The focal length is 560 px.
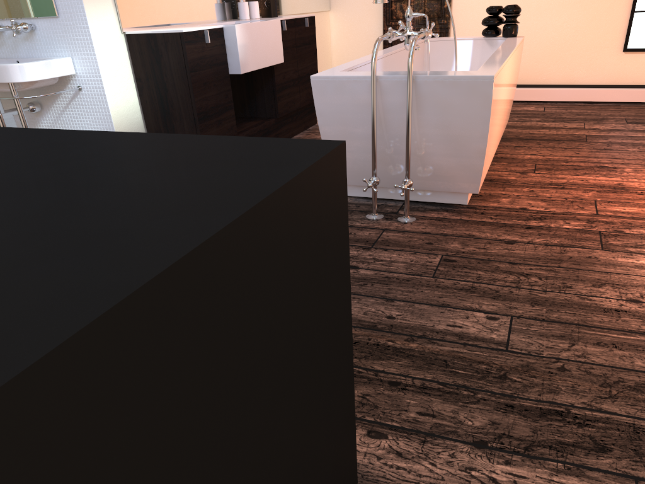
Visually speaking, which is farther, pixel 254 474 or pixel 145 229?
pixel 254 474

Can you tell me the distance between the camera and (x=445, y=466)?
1.29 metres

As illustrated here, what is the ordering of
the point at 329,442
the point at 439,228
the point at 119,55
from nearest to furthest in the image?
1. the point at 329,442
2. the point at 439,228
3. the point at 119,55

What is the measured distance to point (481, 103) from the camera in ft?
7.69

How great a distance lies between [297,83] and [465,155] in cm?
215

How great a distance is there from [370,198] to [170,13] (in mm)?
1700

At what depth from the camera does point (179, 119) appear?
3.16 metres

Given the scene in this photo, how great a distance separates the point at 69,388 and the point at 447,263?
1.96m

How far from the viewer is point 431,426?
1.40 m

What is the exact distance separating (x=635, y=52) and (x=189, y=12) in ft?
12.8

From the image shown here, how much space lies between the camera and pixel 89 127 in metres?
3.10

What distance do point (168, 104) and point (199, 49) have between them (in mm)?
346

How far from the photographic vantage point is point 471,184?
2.65m

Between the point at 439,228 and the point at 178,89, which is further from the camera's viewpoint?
the point at 178,89

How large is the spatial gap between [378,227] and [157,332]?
7.13 feet

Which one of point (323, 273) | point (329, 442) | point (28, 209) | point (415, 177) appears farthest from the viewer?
point (415, 177)

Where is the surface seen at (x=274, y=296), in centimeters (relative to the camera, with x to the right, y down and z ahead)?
(-6, 4, 68)

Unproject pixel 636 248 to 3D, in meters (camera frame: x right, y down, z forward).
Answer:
(1.27, -0.06, 2.26)

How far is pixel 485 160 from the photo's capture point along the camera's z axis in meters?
2.56

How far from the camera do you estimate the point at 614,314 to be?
1.82 m

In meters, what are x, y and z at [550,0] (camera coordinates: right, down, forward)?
(2.05, -2.36, 5.01)

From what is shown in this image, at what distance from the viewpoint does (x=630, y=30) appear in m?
4.87

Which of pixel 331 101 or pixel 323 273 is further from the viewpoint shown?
pixel 331 101
